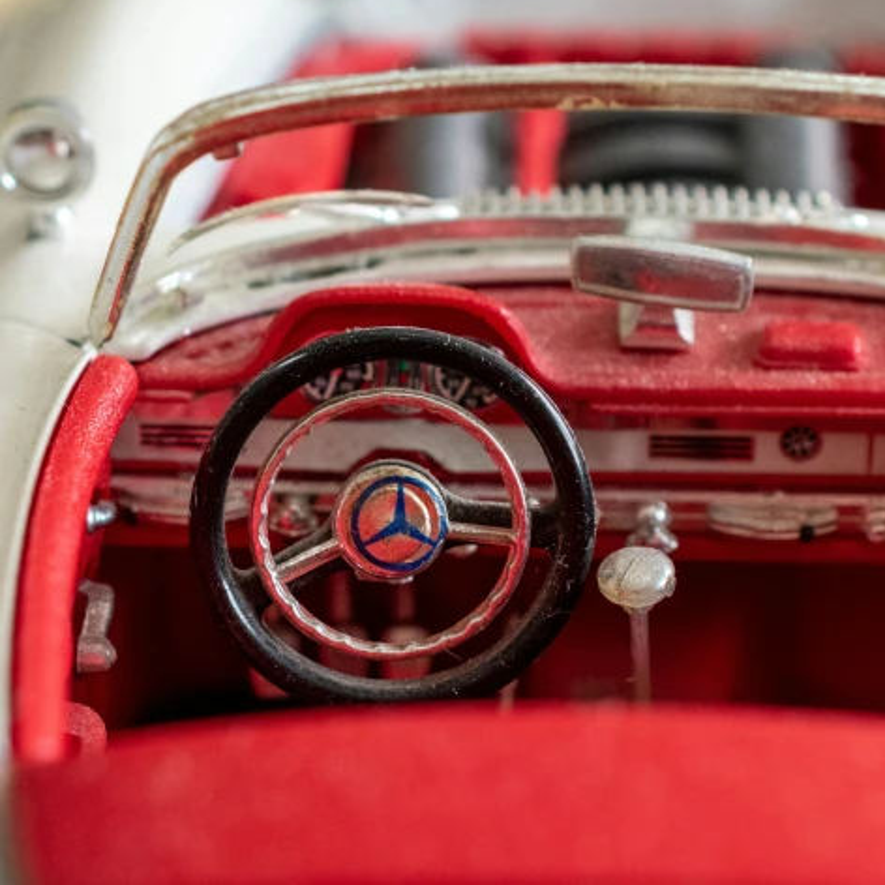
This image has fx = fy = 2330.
Input: What's the depth to the black steering wheel rim at (559, 514)? [cm]
Output: Seen from the camera, the black steering wheel rim at (559, 514) lies at a depth of 13.6 centimetres.
Input: What is the true 3D distance from the black steering wheel rim at (559, 514) to the gear shift lever at (638, 600)? [cm]
Output: Going straight from the black steering wheel rim at (559, 514) to the gear shift lever at (638, 600) covers 0.7 centimetres.
Input: Checking: how far is the gear shift lever at (638, 600) from my camera right now? [cm]
Output: Measured from the camera, the gear shift lever at (638, 600) is 13.8 centimetres away.
